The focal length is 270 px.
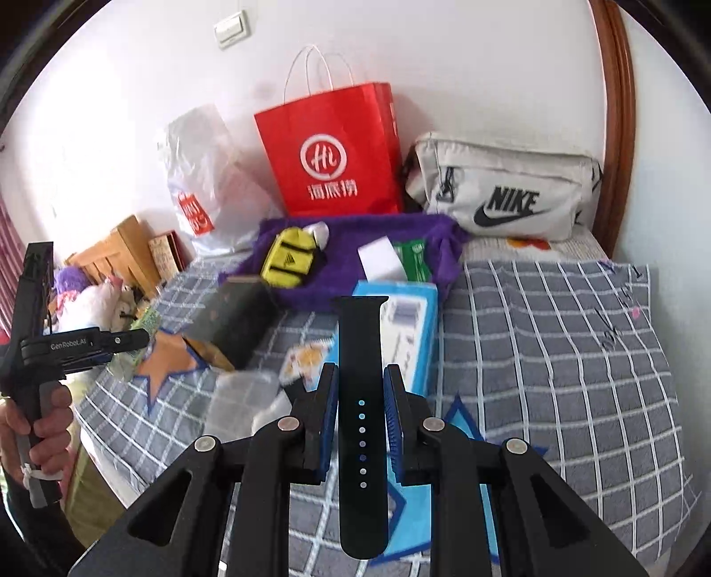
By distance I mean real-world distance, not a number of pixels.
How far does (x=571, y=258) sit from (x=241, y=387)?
53.1 centimetres

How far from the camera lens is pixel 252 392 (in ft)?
0.954

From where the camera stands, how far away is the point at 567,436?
0.591 feet

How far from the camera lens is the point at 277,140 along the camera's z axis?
1.369 ft

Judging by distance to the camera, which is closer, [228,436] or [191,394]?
[228,436]

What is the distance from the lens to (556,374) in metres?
0.228

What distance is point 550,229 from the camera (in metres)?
0.382

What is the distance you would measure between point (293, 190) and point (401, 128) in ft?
0.820

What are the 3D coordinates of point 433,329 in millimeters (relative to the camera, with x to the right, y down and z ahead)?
(68, 26, 254)

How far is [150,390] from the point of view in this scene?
31.0 cm

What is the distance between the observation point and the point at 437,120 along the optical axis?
1.439 ft

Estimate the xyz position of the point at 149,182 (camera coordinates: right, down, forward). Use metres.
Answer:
(-0.715, -0.406, 0.651)

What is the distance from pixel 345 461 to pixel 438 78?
58.5 centimetres

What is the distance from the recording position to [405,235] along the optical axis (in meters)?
0.463

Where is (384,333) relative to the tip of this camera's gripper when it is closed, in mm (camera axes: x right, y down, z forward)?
(20, -8, 120)

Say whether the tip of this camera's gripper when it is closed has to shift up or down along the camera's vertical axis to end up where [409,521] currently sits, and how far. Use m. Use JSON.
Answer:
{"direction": "down", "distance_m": 0.142}

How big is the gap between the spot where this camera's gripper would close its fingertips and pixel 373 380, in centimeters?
2.1

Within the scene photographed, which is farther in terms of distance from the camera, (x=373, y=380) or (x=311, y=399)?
(x=373, y=380)

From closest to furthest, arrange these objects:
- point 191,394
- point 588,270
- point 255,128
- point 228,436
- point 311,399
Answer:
point 311,399
point 228,436
point 191,394
point 588,270
point 255,128

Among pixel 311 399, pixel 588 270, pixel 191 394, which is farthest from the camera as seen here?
pixel 588 270

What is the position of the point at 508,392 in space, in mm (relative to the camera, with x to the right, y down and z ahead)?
(143, 88, 230)

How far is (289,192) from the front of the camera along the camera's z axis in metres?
0.496

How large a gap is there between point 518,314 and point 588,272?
18.3cm

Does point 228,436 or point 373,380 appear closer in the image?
point 373,380

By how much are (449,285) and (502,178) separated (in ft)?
0.733

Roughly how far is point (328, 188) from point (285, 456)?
48.0 cm

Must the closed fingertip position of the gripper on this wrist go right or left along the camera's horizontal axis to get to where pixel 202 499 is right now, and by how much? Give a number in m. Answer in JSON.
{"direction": "left", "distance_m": 0.036}
